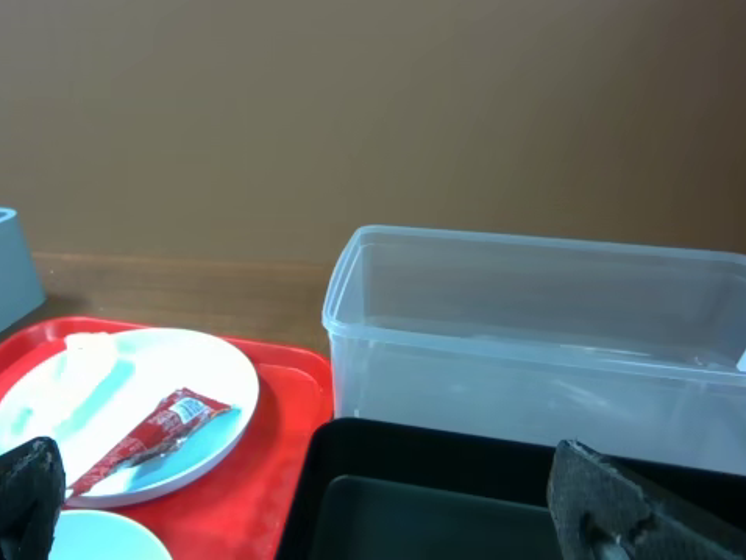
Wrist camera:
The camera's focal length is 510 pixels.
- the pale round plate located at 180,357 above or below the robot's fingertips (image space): above
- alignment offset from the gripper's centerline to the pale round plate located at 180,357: left by 110 mm, down by 172 mm
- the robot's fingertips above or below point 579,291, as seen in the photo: below
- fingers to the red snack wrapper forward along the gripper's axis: 207 mm
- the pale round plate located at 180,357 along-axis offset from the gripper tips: 294 mm
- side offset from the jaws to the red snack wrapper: left by 88 mm
